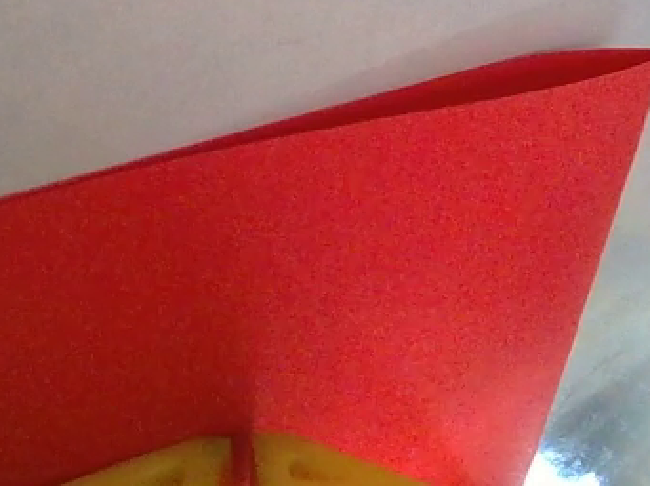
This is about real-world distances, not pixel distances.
[request] What distance separates the spot at <363, 401> from the spot at <483, 315>? A rough figure will do.
[reply] 1 inch
[request] How far away does the spot at <351, 225> sit from the point where this was shot? A rough figure will do.
[reply] 3 inches
[request] Give me the range from the camera to the spot at <483, 315>. A rough figure will do.
[reply] 5 inches
[request] Quick one: the spot at <117, 265> or the spot at <519, 16>, which is farther out from the camera?
[reply] the spot at <519, 16>
